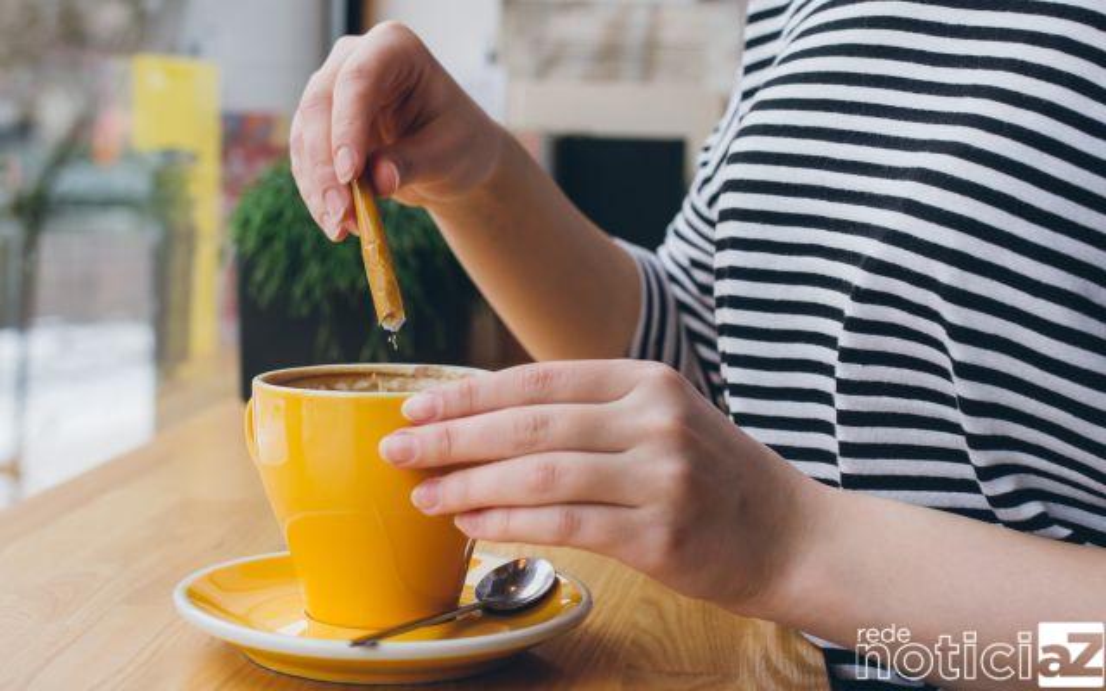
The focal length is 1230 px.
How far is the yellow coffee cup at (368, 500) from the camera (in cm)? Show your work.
Edges: (361, 364), (361, 630)
Physical span ≈ 12.2 cm
Apparent span = 630 - 364 = 266 px
Distance from the camera = focal length × physical span / apparent span = 1230 × 12.2 / 266 = 56.4 cm
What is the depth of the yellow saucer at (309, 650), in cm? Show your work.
Edges: (172, 592), (582, 621)
Physical span ≈ 18.4 cm
Apparent span = √((582 - 172)² + (621 - 592)²) = 411 px
Distance from the camera = focal length × physical span / apparent span = 1230 × 18.4 / 411 = 55.1 cm
